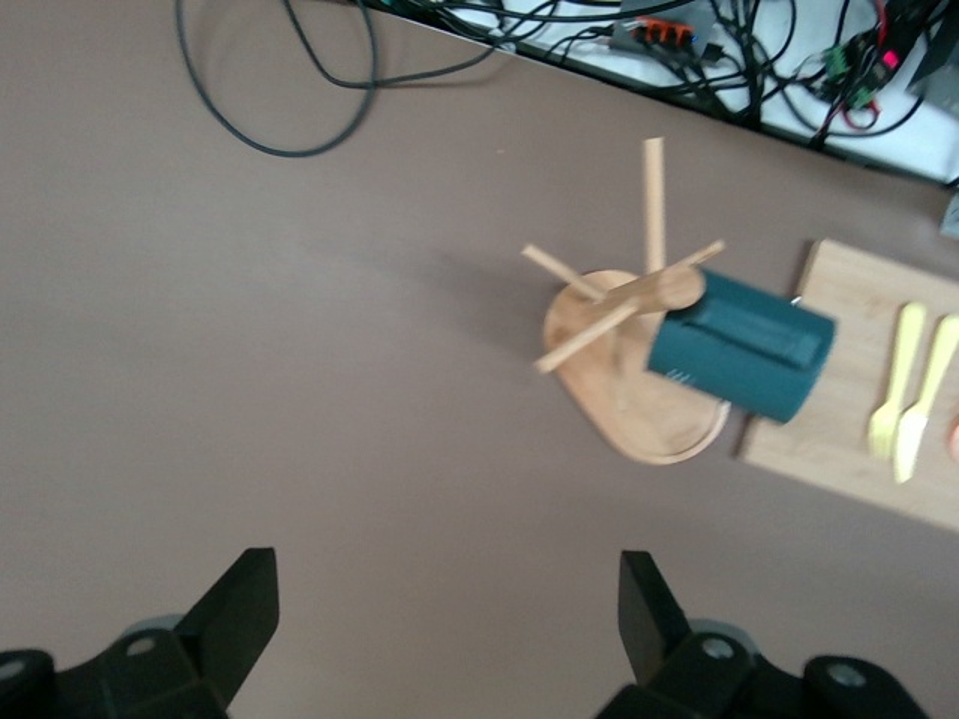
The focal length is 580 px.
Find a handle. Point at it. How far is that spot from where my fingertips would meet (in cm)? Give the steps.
Where the fingertips would meet: at (447, 585), depth ≈ 16.4 cm
Handle: at (914, 313), depth ≈ 57.7 cm
Forward = object depth - fingertip depth = 57.7 - 16.4 = 41.3 cm
Right of the fingertips ≈ 44.2 cm
Down from the fingertips ≈ -11.5 cm
Straight-line distance = √(forward² + right² + down²) = √(41.3² + 44.2² + (-11.5)²) = 61.6 cm
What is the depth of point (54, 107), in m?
0.592
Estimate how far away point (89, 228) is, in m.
0.597
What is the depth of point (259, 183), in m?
0.595
